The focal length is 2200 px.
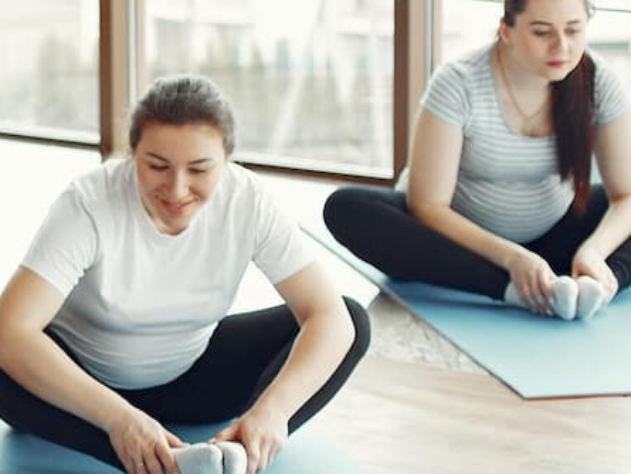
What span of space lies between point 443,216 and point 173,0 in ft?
9.28

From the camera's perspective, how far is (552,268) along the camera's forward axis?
16.4ft

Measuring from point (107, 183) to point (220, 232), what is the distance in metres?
0.20

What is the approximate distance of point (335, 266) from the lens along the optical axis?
540 centimetres

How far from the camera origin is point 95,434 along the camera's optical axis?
3382 mm

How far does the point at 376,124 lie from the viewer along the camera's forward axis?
6828 mm

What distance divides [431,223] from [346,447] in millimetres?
1194

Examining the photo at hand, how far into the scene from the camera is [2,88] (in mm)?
8109

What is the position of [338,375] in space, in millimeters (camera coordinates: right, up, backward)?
(37, -224, -3569)

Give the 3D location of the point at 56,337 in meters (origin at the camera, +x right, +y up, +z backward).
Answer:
(-0.41, -0.16, -3.52)

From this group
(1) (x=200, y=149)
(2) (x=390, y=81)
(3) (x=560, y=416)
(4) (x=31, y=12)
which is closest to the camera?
(1) (x=200, y=149)

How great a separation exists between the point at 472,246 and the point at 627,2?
5.17 feet

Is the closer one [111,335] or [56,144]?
[111,335]

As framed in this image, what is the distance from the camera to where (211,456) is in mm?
3234

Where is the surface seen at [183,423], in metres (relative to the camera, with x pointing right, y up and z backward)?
(-0.23, -0.32, -3.77)

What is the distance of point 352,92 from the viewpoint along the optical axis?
6.88 meters

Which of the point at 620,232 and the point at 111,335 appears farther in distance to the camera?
the point at 620,232

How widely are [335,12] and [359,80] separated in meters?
0.24

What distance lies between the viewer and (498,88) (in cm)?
480

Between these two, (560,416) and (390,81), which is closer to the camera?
(560,416)

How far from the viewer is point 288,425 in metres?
3.51

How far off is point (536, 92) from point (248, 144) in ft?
8.47

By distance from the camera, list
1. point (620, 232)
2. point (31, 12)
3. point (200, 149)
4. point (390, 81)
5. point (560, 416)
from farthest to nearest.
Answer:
1. point (31, 12)
2. point (390, 81)
3. point (620, 232)
4. point (560, 416)
5. point (200, 149)
